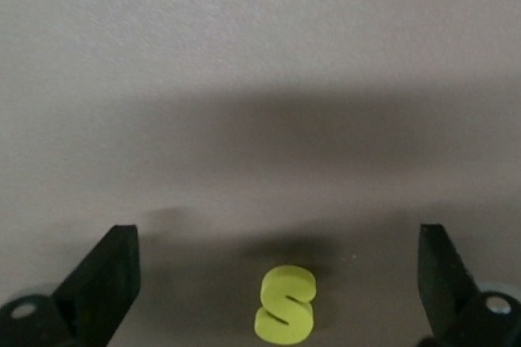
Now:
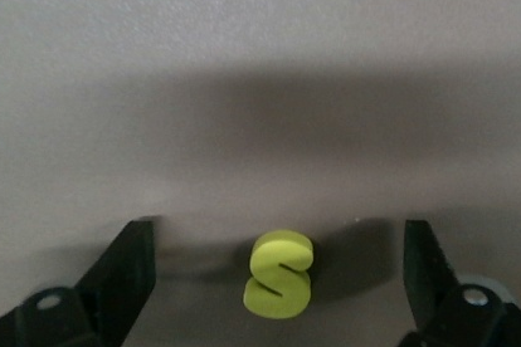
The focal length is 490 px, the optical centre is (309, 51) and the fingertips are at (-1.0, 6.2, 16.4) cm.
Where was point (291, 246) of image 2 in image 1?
[296, 280]
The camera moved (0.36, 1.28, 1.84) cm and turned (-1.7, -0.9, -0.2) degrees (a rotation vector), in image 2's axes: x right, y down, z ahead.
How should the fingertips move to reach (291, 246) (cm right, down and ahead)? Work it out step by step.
In image 1: (296, 280)
Lens distortion: small, but the shift is too small to rely on once the turn is undone
Estimated depth ≈ 15.2 cm
Right of the camera = (x - centre x) * depth / focal length = (291 - 309) * 15.2 / 490 = -0.6 cm
Down from the camera = (y - centre y) * depth / focal length = (246 - 51) * 15.2 / 490 = 6.0 cm
From the fingertips = (right, down, depth) - fingertips = (-0.6, 6.0, 15.2) - (-1.0, 6.2, 16.4) = (0.4, -0.2, -1.2) cm
Between the fingers? yes
